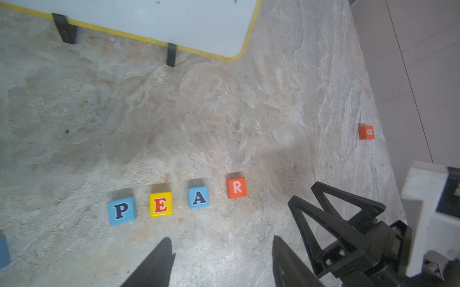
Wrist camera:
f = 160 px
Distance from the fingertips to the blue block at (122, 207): 16.8 centimeters.
